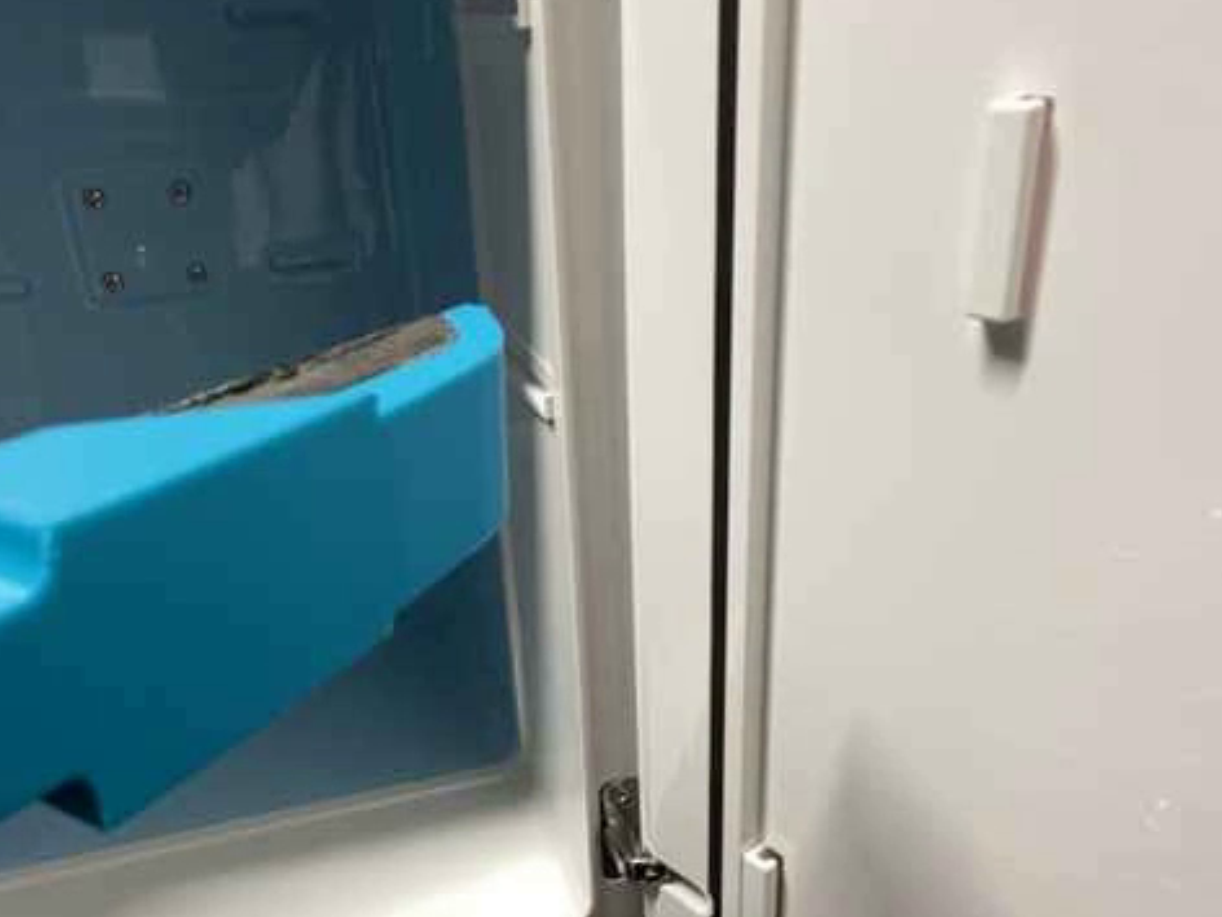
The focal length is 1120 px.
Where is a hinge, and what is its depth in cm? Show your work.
Position in the image: (625, 858)
Endpoints: (604, 782), (640, 882)
Size in pixels = sqrt((640 - 604)^2 + (882 - 782)^2) = 106 px
Physical size ≈ 2.8 cm
Depth = focal length * physical size / size in pixels = 1120 * 2.8 / 106 = 29.6 cm
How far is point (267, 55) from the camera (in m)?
0.406
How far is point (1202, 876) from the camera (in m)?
0.191
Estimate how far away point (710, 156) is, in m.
0.219
